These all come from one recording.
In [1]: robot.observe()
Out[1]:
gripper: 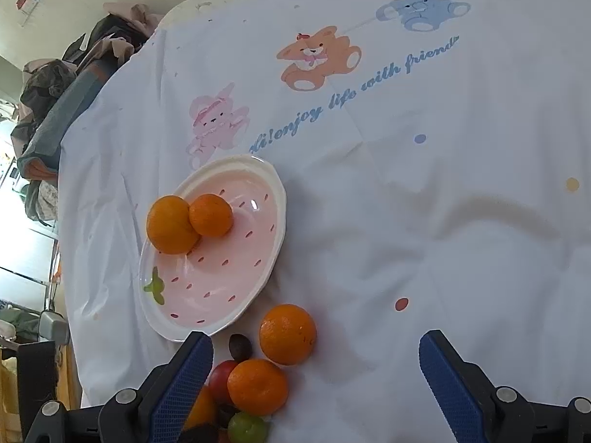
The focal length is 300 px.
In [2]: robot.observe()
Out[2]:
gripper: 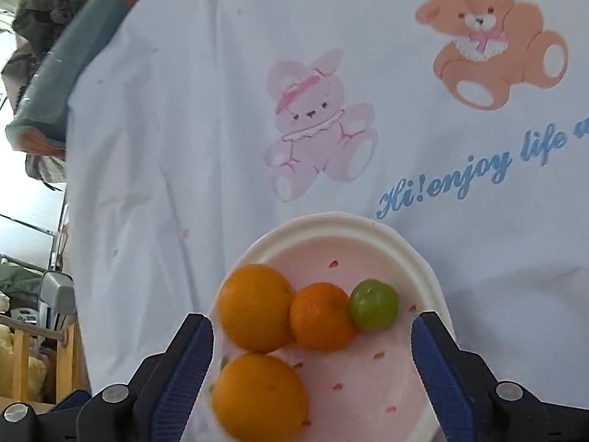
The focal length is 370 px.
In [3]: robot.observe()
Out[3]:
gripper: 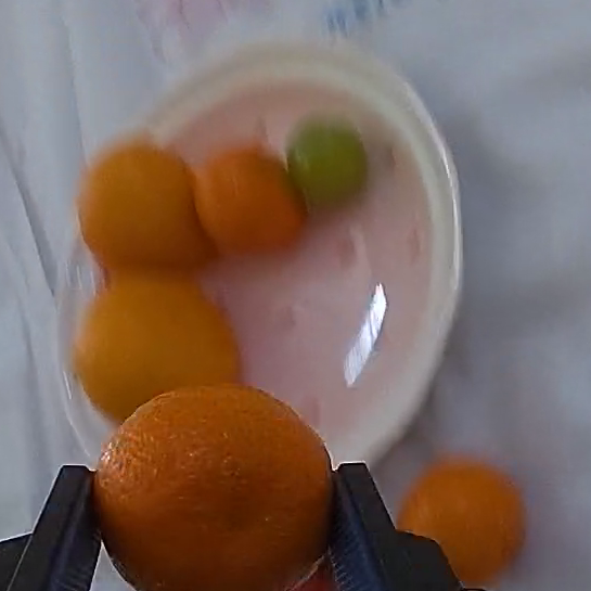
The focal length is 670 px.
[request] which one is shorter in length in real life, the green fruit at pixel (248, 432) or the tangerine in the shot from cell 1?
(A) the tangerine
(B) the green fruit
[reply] B
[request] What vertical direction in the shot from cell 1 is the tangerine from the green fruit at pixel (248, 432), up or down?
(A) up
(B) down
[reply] A
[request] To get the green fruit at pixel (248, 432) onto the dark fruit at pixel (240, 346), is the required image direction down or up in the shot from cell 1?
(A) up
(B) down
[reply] A
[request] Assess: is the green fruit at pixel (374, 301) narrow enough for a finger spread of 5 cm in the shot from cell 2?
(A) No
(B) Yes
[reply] B
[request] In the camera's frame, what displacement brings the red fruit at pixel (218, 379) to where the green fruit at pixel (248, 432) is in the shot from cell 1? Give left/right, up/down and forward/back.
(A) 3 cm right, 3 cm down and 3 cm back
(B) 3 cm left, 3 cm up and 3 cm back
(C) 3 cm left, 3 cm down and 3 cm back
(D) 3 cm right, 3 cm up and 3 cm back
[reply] A
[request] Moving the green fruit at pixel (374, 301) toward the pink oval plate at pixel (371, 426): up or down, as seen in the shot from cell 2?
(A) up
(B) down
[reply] B
